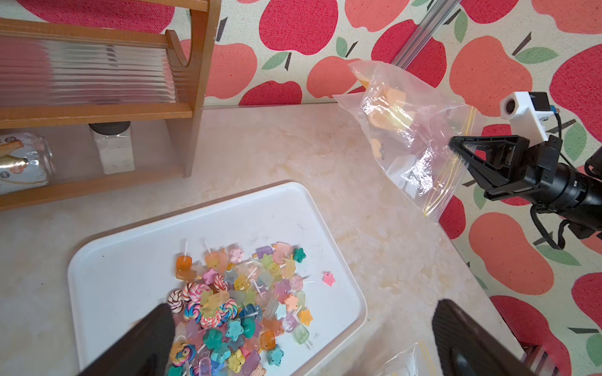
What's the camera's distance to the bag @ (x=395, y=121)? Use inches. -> 13.9in
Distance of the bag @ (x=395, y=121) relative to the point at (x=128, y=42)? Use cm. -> 37.7cm
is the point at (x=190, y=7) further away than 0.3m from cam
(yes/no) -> no
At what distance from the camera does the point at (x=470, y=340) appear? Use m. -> 0.079m
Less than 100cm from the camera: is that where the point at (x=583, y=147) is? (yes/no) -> yes
